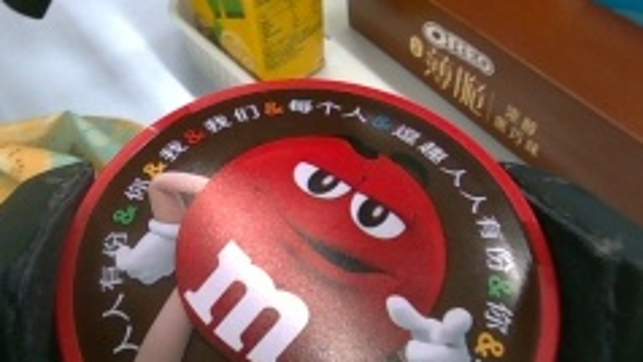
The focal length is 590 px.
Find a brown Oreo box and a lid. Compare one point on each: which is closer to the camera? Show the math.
Brown Oreo box: at (611, 109), depth ≈ 21.2 cm
Lid: at (303, 244), depth ≈ 8.4 cm
Depths: 8.4 < 21.2
Closer: lid
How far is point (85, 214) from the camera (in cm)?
8.8
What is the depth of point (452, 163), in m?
0.09
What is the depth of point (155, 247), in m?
0.08
